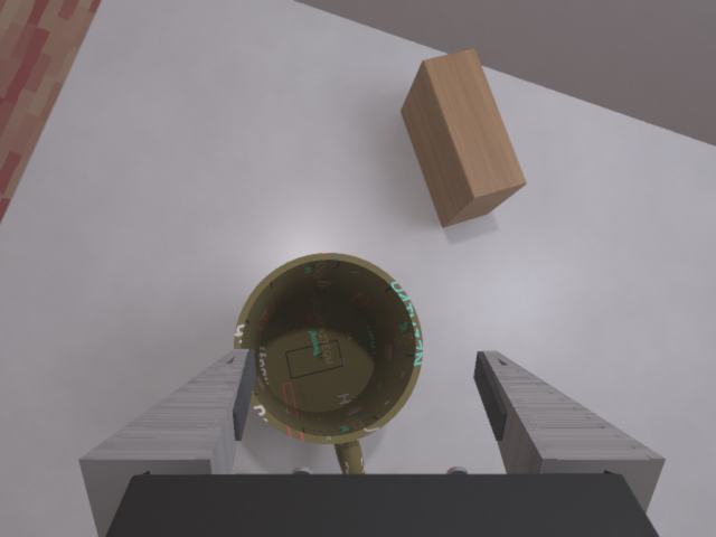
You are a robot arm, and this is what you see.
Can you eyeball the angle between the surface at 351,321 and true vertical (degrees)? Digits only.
90
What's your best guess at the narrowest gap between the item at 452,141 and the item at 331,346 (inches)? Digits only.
3.4
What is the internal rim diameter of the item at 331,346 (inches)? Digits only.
3.4
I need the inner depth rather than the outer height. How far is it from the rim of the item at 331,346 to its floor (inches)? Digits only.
4.4
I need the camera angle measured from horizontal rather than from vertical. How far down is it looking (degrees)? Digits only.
77
